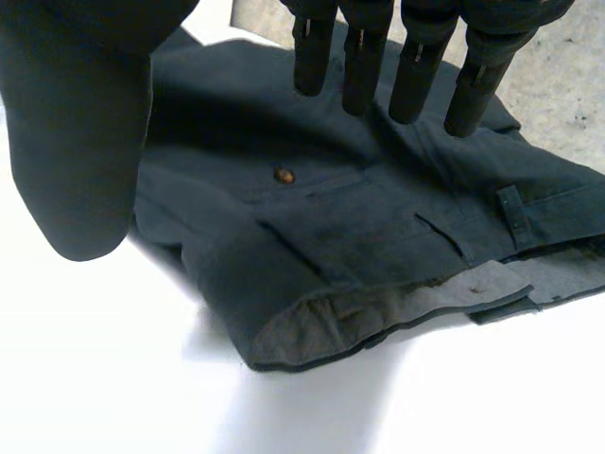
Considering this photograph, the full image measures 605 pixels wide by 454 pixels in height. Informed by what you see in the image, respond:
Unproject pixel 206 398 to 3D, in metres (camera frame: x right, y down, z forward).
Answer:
(-0.060, 0.112, 0.238)

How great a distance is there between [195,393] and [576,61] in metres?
0.687

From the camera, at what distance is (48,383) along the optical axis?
0.765 feet

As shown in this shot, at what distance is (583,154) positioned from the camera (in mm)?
593

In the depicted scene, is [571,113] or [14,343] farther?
[571,113]

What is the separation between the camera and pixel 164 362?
9.91 inches

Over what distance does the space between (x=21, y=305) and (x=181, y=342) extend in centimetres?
11.5

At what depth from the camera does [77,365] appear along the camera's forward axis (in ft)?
0.801

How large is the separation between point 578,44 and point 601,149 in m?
0.164

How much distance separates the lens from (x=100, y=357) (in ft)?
0.822

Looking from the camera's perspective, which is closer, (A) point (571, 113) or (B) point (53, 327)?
(B) point (53, 327)

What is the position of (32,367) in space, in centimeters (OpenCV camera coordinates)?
(-17.1, 9.2, 23.6)

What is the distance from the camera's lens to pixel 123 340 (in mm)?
261

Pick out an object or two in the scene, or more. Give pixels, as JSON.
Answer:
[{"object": "shorts", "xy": [351, 217]}]

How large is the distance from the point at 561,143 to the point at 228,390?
64.6 cm

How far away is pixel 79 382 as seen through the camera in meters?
0.236

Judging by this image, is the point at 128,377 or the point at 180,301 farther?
the point at 180,301

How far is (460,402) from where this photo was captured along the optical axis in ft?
0.872
